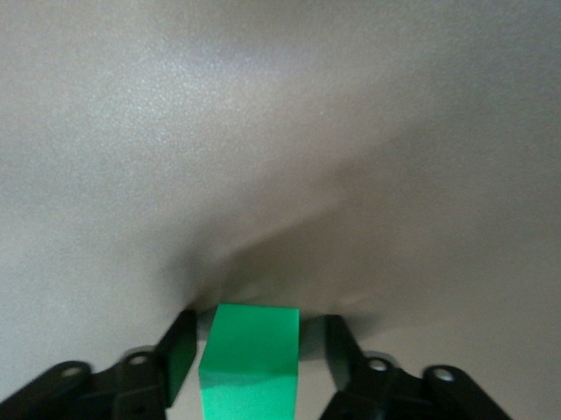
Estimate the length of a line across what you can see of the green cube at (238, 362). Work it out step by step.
Real span ~ 3.6 cm
Edges: (201, 362), (298, 362)
Span in pixels = 298 - 201 = 97 px
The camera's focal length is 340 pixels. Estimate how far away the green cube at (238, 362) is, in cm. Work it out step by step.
Distance = focal length * real span / span in pixels = 340 * 3.6 / 97 = 12.6 cm
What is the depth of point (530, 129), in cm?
10.6
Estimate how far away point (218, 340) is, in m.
0.131
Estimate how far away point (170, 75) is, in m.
0.107
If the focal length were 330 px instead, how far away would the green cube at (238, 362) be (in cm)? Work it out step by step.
Distance = focal length * real span / span in pixels = 330 * 3.6 / 97 = 12.2 cm
